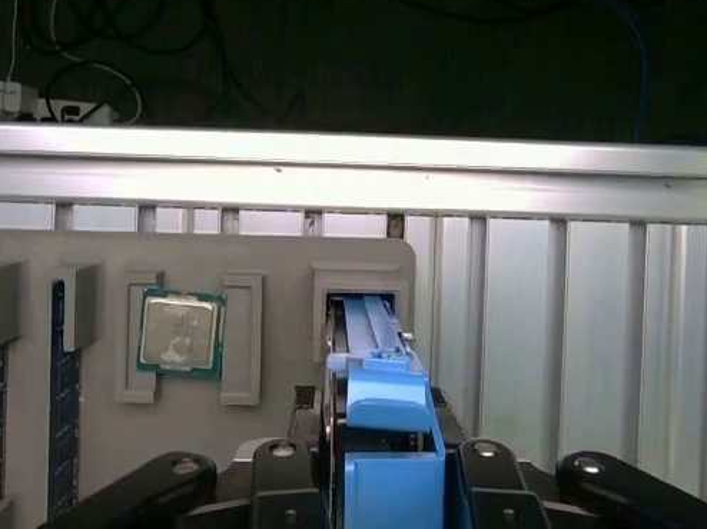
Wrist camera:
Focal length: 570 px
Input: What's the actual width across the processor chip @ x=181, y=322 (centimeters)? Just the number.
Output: 3.5
